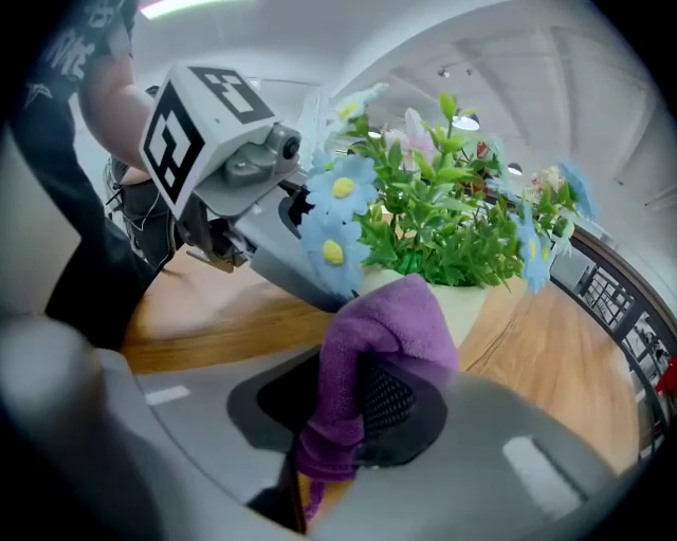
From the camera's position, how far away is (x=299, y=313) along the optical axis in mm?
163

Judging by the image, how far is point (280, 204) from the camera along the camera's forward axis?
92 millimetres

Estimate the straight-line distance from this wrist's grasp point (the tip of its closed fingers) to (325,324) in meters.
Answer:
0.049

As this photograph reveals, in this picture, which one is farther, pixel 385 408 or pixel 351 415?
pixel 351 415

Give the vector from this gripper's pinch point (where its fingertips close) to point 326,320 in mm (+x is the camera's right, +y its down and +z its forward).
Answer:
(-8, 1, 53)

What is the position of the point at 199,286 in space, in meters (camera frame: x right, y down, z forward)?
(-0.188, 0.025, 0.171)

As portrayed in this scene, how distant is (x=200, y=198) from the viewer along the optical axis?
0.060 metres

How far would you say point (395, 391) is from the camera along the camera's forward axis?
0.199 ft

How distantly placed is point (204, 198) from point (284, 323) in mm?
127

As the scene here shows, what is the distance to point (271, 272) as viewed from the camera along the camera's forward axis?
0.084 m

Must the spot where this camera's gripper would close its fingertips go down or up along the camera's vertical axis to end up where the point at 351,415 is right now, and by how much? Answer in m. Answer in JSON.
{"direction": "down", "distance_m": 0.049}

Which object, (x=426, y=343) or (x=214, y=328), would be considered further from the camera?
(x=214, y=328)

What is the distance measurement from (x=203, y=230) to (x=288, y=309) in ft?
0.378

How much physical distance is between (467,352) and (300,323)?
17.6 cm

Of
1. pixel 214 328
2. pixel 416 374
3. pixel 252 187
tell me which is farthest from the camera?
pixel 214 328

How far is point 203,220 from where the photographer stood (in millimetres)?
71

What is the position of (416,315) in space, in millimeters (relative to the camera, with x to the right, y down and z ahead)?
(47, 30, 93)

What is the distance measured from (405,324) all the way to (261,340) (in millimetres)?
123

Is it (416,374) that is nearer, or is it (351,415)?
(416,374)

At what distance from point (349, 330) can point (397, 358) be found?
3.3cm

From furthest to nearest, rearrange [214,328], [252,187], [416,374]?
1. [214,328]
2. [252,187]
3. [416,374]

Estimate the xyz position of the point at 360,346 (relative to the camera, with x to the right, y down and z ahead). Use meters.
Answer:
(0.012, 0.049, 0.093)

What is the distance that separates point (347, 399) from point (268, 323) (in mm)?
102

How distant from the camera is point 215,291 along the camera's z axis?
0.170 m

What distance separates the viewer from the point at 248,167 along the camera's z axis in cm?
7.4

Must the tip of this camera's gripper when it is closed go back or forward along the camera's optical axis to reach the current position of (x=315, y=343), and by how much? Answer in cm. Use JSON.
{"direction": "forward", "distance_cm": 2.9}

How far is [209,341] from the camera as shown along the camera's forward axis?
0.383 feet
